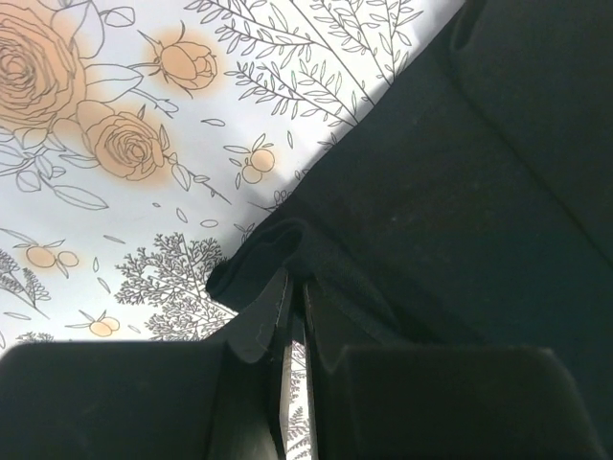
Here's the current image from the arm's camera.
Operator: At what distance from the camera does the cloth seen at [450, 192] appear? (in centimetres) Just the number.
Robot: 17.1
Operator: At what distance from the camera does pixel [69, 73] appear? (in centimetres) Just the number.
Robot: 12.8
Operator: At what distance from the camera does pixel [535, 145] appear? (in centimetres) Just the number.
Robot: 16.4
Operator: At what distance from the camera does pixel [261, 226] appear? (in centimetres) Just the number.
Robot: 16.9
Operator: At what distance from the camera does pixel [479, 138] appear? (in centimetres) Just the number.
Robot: 16.0
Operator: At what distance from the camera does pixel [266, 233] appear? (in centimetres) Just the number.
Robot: 16.3
